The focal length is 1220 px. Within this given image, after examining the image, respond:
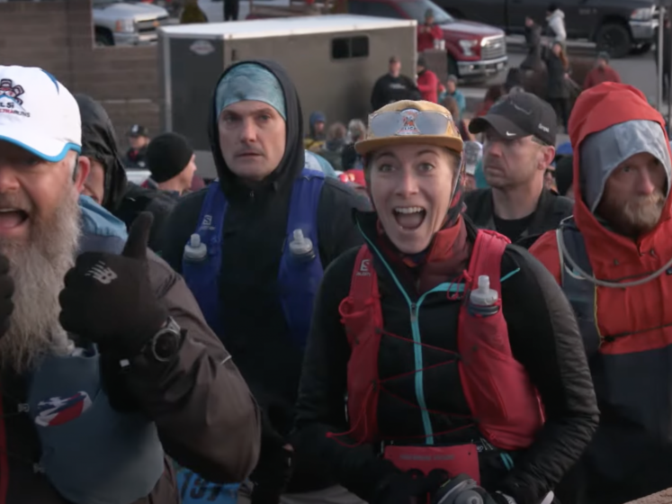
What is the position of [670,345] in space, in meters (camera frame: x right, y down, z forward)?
(1.09, 0.30, 3.98)

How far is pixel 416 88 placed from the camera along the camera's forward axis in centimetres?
1668

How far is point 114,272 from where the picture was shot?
2472 mm

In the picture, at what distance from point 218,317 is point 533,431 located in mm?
1415

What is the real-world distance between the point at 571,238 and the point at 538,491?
1200mm

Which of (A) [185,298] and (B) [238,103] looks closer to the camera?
(A) [185,298]

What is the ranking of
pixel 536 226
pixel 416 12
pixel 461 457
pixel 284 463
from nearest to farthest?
pixel 461 457 → pixel 284 463 → pixel 536 226 → pixel 416 12

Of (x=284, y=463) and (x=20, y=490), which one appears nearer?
(x=20, y=490)

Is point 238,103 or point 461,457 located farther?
point 238,103

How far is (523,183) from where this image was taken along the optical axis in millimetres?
5443

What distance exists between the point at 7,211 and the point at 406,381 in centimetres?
113

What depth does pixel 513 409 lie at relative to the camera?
3.24 metres

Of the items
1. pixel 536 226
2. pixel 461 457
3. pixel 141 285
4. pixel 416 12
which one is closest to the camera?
pixel 141 285

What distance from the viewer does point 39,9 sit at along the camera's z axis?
21.2 metres

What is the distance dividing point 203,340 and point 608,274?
5.75ft

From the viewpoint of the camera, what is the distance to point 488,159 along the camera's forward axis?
5.53 m

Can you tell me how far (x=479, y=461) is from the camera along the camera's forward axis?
3.24 meters

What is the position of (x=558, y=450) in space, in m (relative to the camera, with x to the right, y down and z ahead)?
(0.59, 0.53, 3.26)

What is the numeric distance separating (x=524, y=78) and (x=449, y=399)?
66.9ft

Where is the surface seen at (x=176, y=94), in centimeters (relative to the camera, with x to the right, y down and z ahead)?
(-214, -211, 1641)

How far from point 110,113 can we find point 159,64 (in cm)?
444

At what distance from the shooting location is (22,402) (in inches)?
105

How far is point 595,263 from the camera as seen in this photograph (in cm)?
408
